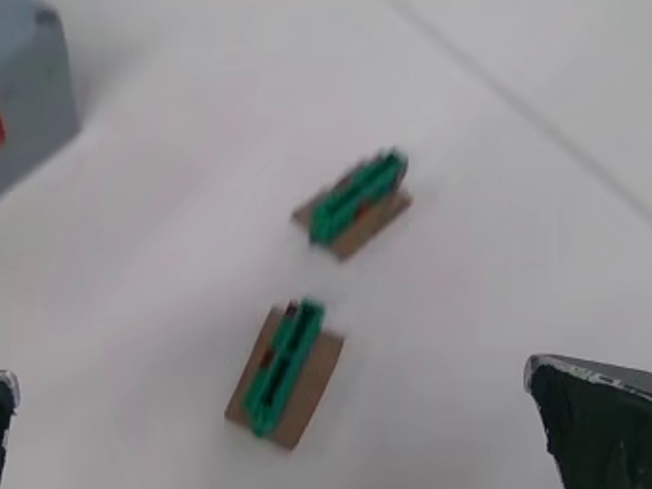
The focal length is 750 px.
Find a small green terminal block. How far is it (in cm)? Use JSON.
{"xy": [294, 336], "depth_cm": 23.2}
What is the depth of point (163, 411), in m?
0.226
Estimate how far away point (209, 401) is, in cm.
22.8
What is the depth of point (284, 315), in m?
0.238
